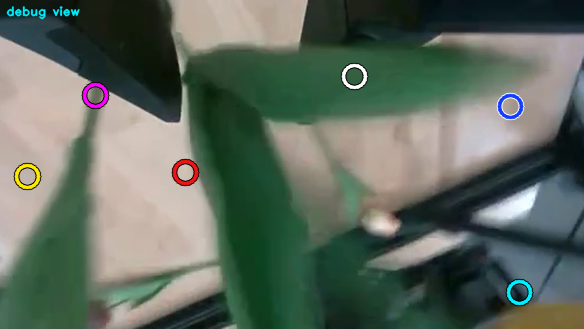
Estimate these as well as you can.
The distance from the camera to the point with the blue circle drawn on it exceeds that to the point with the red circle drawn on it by 3.9 inches.
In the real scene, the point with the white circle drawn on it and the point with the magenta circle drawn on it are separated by 10.2 inches, point to point.
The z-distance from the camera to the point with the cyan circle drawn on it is 94.8 inches.
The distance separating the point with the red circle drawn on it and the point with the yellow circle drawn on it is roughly 5.5 inches.
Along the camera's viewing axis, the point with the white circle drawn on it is 2.9 inches out.
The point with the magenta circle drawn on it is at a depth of 10.8 inches.
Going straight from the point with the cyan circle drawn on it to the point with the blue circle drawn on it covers 95.3 inches.
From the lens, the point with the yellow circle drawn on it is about 12.7 inches away.
